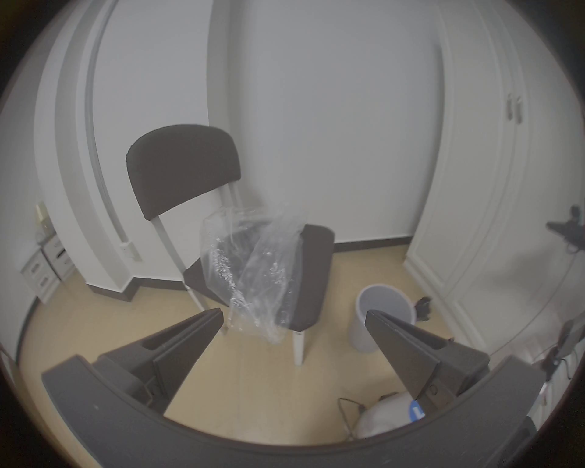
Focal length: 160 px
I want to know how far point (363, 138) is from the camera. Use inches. I'd say 28.3 in.
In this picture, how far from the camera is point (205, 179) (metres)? The camera is 0.415 m from point (205, 179).
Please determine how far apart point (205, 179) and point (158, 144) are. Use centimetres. 16.8 cm
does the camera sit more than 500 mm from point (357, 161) yes
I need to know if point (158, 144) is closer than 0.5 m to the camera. yes
